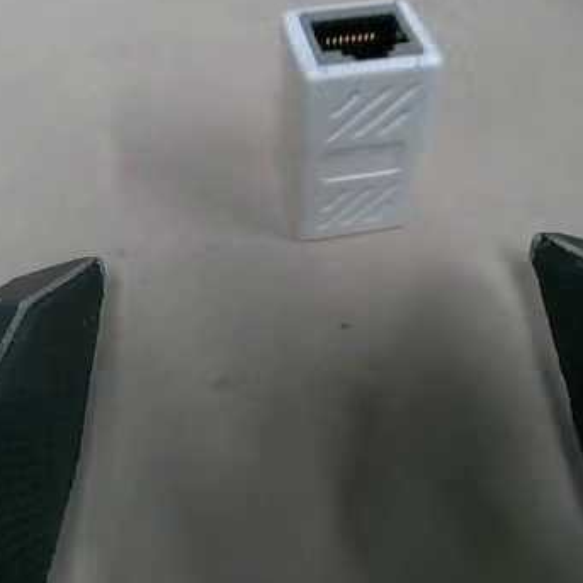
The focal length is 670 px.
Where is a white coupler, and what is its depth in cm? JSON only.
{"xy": [359, 116], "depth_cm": 9.7}
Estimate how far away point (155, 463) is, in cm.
9.0
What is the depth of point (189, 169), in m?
0.124
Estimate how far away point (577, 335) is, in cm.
8.4
